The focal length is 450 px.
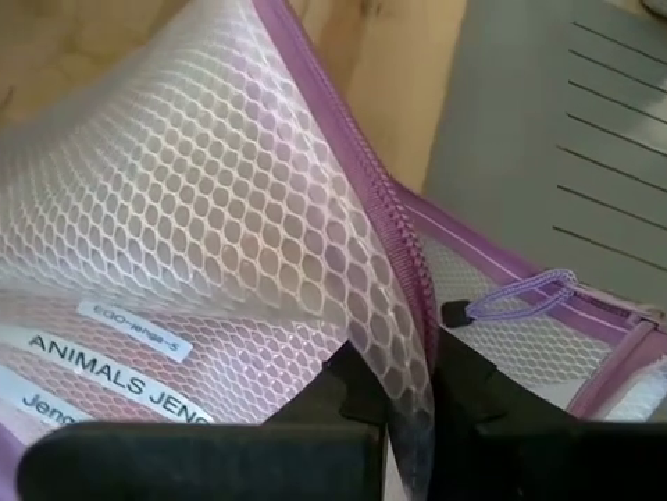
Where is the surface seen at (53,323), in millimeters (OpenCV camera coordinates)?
(-100, 26, 163)

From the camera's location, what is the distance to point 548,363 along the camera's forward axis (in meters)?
0.25

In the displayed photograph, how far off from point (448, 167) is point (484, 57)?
4.15 inches

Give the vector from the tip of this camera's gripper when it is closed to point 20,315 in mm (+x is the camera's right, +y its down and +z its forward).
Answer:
(-126, 3, 55)

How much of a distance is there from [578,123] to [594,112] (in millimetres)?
21

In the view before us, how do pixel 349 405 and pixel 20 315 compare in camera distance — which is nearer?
pixel 349 405

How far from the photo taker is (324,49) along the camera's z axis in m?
0.30

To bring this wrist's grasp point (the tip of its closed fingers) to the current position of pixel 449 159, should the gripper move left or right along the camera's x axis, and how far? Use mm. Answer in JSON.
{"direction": "right", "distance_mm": 62}

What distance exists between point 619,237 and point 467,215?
0.11 meters

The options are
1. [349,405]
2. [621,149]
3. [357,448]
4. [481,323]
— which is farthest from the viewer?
[621,149]

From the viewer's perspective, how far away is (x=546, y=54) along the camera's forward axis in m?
0.35

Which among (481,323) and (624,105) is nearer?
(481,323)

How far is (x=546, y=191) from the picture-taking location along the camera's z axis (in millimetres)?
302

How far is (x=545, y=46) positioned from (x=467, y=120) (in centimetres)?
11.2

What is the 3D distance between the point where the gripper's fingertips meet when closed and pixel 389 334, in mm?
31

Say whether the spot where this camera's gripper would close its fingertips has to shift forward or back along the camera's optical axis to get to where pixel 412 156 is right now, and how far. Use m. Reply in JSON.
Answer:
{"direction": "forward", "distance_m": 0.181}

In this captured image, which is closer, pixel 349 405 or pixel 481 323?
pixel 349 405

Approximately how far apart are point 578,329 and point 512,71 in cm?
19.6

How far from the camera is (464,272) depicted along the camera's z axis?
26.2cm

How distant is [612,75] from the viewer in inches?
14.01

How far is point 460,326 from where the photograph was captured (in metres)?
0.25

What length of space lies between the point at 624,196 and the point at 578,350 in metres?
0.13

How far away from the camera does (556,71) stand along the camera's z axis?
34.4 centimetres

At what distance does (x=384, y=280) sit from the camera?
3.13 inches

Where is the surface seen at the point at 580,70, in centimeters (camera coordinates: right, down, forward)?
(19.6, -14.3, 35.0)

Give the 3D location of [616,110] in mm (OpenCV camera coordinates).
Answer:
(221, -109, 343)

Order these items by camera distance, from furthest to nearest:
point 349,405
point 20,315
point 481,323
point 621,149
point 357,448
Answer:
point 621,149 → point 481,323 → point 20,315 → point 349,405 → point 357,448
